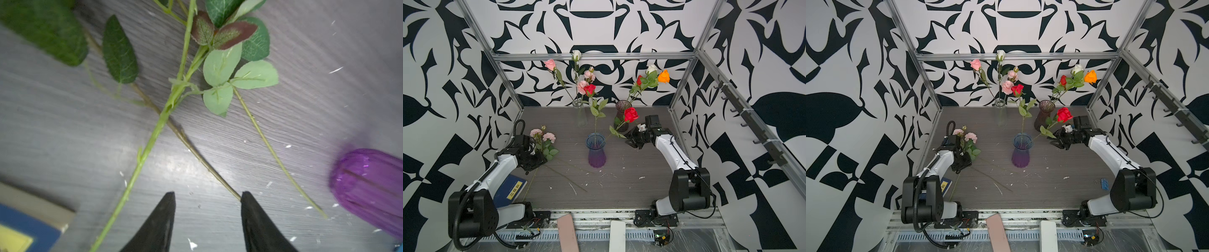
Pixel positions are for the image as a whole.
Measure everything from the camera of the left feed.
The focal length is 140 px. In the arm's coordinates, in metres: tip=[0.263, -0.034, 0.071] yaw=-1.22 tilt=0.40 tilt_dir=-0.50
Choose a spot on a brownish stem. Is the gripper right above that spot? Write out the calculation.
Brownish stem: at (196, 152)
Going straight down, the gripper lands at: (187, 158)
Error right in the picture ≈ 0.011 m
Error up in the picture ≈ 0.006 m
Picture right, in the arm's axes = (cos(yaw), sin(yaw)) = (cos(-1.22), sin(-1.22)) = (0.344, -0.939)
Picture up, in the arm's axes = (-sin(yaw), cos(yaw)) = (0.939, 0.344)
Move = error right × picture right + error up × picture up = 0.011 × (0.344, -0.939) + 0.006 × (0.939, 0.344) = (0.009, -0.008) m
Target = tip + move = (0.263, -0.034) + (0.009, -0.008) = (0.272, -0.042) m
Length of the move = √(0.009² + (-0.008)²) = 0.012 m
Lined up (within 0.02 m)? 0.012 < 0.02, so yes
